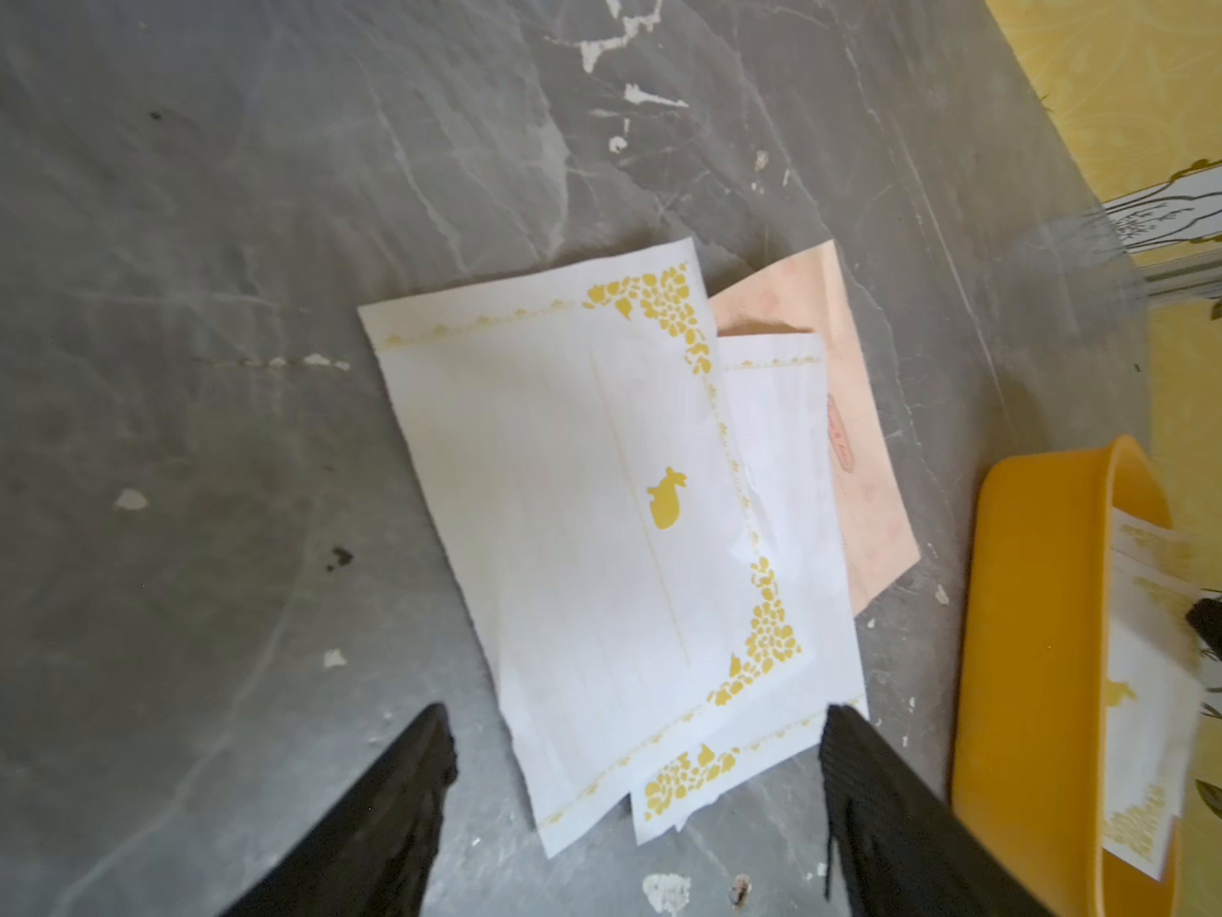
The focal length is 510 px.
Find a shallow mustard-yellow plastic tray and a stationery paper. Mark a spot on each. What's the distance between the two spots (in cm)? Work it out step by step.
Shallow mustard-yellow plastic tray: pixel (1032, 711), depth ~ 24.4 cm
Stationery paper: pixel (553, 377), depth ~ 14.8 cm
Gap across the image ~ 25.5 cm
Depth gap = 24.4 - 14.8 = 9.6 cm
Distance = sqrt(gap across the image**2 + depth gap**2) = sqrt(25.5**2 + 9.6**2) = 27.2 cm
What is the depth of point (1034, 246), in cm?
39.9
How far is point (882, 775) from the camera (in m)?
0.075
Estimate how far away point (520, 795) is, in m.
0.140
